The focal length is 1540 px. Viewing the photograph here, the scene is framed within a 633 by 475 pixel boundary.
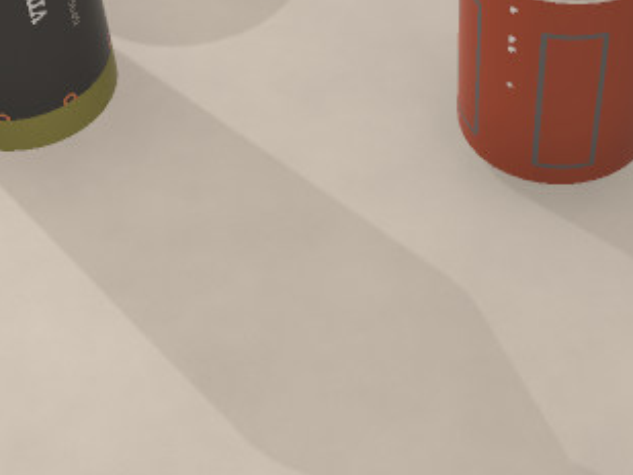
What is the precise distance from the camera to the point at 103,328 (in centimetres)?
49.1

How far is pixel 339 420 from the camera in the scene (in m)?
0.464

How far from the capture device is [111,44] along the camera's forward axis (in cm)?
55.8

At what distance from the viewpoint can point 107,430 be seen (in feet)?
1.531
